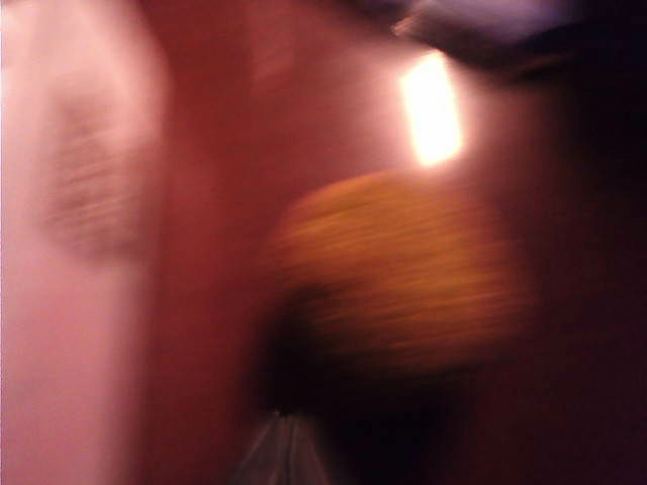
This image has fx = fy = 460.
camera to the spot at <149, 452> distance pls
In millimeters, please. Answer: about 154 mm
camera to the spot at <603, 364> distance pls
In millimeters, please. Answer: about 160 mm
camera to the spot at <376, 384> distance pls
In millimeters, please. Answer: about 124 mm
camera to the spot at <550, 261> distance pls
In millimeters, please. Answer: about 172 mm
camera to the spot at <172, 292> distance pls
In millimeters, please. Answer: about 172 mm
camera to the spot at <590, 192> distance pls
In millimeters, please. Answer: about 179 mm
